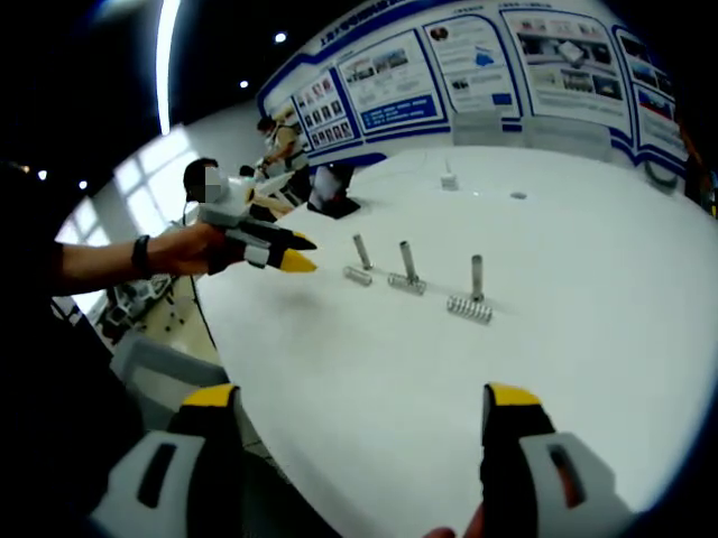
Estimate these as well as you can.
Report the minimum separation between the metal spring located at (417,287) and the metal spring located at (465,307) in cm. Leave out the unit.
4.0
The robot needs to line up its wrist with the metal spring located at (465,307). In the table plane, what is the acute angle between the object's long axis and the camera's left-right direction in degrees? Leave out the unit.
42
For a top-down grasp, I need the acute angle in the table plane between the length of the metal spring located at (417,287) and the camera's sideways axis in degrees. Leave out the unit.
43
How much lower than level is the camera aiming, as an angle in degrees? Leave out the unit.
33
